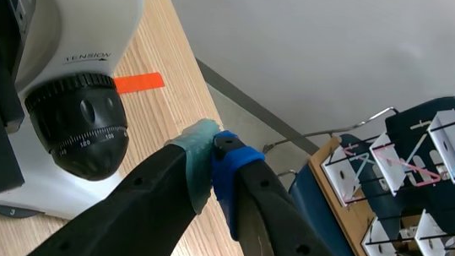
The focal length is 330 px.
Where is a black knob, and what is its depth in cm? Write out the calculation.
Location: (77, 112)
Opposite edges: (63, 78), (101, 178)
Span in pixels = √((101 - 63)² + (178 - 78)²) = 107 px
Physical span ≈ 6.4 cm
Distance from the camera = focal length · physical span / span in pixels = 330 · 6.4 / 107 = 19.7 cm
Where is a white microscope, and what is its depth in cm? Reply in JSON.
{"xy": [56, 2], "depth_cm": 13.8}
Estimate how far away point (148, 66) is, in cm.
41.1
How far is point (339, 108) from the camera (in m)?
1.375
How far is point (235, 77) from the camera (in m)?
1.417
